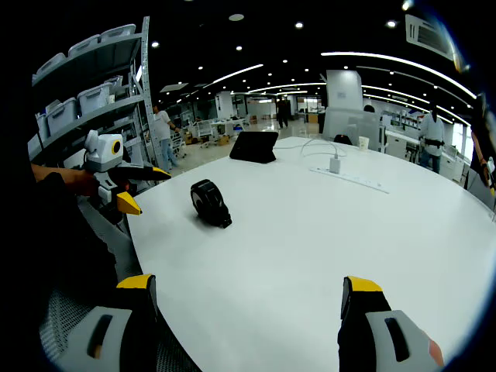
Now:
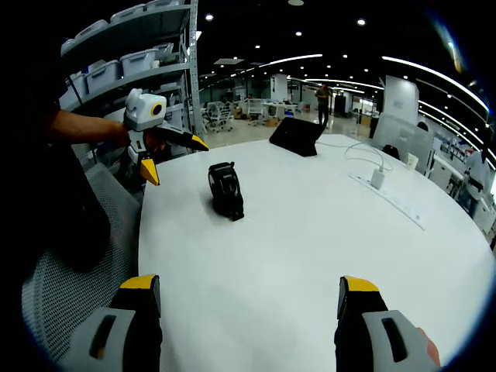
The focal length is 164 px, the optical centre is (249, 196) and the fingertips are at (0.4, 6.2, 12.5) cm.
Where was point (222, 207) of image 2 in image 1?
[211, 218]
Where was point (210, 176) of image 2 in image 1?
[194, 194]
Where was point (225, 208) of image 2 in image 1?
[215, 218]
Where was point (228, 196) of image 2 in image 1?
[214, 207]
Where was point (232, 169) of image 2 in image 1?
[212, 183]
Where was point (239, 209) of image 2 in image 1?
[226, 217]
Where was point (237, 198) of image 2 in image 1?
[222, 208]
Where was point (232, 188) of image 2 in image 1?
[218, 199]
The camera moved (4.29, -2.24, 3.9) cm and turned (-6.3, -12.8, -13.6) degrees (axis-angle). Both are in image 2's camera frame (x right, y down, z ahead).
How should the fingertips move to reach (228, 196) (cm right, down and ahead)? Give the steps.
Match in image 1: (214, 207)
Lens distortion: small
Corrected for the turn = (214, 207) rotated by (6.3, 12.8, 13.6) degrees = (251, 185)
Disparity in x = 251 - 228 = 23 px
Pixels from centre = 251 - 249 = 2 px
Depth = (focal length * move right - pixels from centre * move ahead) / disparity = (164 * 4.29 - 2 * 3.9) / 23 = (703.56 - 7.8) / 23 = 695.76 / 23 = 30.3 cm
Right of the camera ~ -4.0 cm
Down from the camera ~ -0.1 cm
Offset = (right, down, depth) - fingertips = (-4.0, -0.1, 30.3) - (0.4, 6.2, 12.5) = (-4.4, -6.3, 17.8) cm
Is that point where the fingertips would close? no
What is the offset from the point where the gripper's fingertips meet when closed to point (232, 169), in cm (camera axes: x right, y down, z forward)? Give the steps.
Match in image 1: (212, 183)
Lens distortion: small
Corrected for the turn = (212, 183) rotated by (6.3, 12.8, 13.6) degrees = (255, 161)
Disparity in x = 255 - 232 = 23 px
Pixels from centre = 255 - 249 = 6 px
Depth = (focal length * move right - pixels from centre * move ahead) / disparity = (164 * 4.29 - 6 * 3.9) / 23 = (703.56 - 23.4) / 23 = 680.16 / 23 = 29.6 cm
Right of the camera = (x - centre x) * depth / focal length = (232 - 249) * 29.6 / 164 = -3.1 cm
Down from the camera = (y - centre y) * depth / focal length = (169 - 196) * 29.6 / 164 = -4.9 cm
Offset = (right, down, depth) - fingertips = (-3.1, -4.9, 29.6) - (0.4, 6.2, 12.5) = (-3.5, -11.1, 17.1) cm
Is that point where the fingertips would close? no
